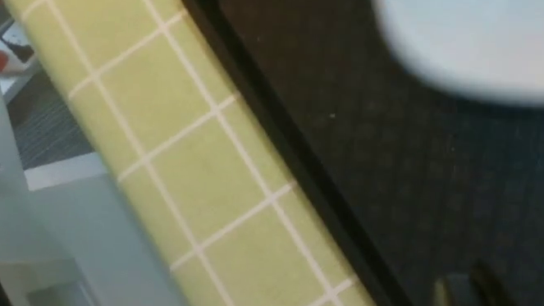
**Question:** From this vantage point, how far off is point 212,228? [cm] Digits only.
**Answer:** 33

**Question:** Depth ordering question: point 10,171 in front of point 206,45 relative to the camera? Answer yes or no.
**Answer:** No

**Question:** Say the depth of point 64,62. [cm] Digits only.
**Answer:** 36

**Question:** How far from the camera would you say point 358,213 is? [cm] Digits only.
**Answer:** 31

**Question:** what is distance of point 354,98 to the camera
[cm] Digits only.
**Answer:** 32

